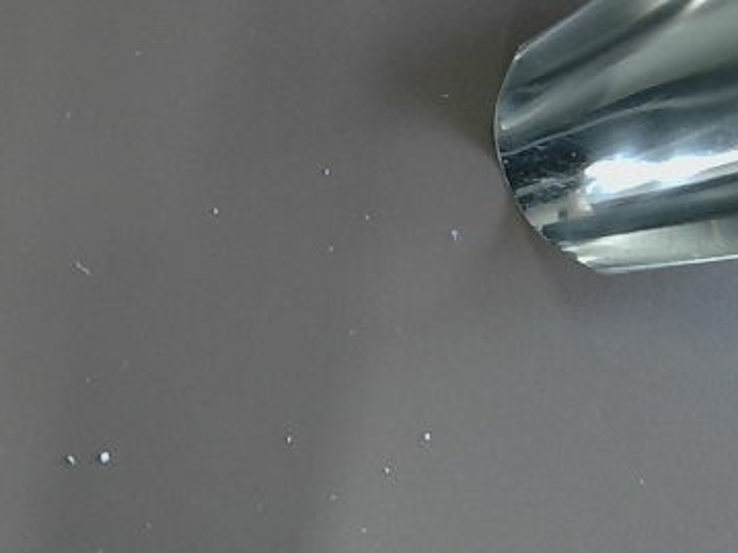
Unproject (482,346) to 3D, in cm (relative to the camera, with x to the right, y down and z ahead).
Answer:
(3.4, 2.1, 29.9)

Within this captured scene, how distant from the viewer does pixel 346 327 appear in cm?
29.9

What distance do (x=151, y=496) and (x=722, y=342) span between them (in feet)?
0.595

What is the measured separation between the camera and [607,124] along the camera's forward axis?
27.7 centimetres

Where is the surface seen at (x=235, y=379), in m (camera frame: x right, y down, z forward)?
(-0.042, 0.032, 0.301)

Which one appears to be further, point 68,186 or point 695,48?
point 68,186

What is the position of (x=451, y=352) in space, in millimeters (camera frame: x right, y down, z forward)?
(25, 23, 299)

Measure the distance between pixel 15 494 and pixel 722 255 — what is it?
0.751ft

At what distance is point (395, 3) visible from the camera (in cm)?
29.1

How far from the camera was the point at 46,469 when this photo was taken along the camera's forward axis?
305 millimetres

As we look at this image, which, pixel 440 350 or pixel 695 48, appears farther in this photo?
pixel 440 350

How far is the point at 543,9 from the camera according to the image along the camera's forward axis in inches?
11.44

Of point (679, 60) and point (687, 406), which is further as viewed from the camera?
point (687, 406)

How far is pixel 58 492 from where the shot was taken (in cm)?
30.5

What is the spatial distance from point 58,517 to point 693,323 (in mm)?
206

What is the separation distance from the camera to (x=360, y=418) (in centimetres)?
30.1

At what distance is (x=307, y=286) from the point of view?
11.75 inches

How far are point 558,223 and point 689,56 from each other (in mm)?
59

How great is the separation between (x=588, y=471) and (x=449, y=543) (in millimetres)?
48

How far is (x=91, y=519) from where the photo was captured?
0.306 meters

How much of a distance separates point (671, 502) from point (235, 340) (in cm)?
14.0
